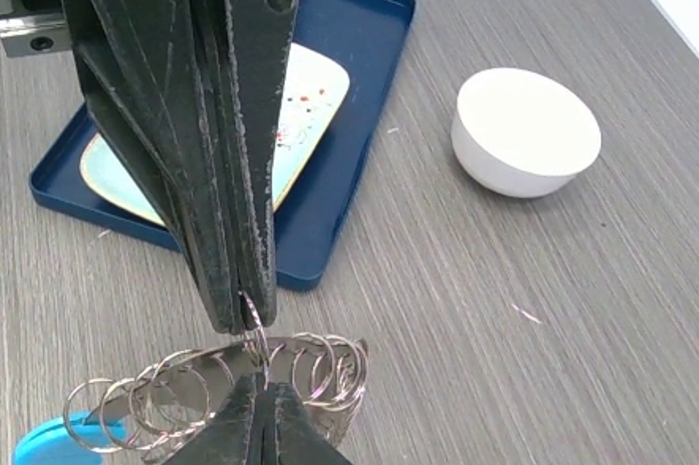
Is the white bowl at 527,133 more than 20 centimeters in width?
Nope
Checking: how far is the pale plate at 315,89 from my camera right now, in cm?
Approx. 49.4 centimeters
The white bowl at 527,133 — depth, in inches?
Approx. 19.3 inches
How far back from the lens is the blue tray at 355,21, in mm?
Approx. 568 millimeters
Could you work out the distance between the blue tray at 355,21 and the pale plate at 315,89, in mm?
Approx. 125 millimeters
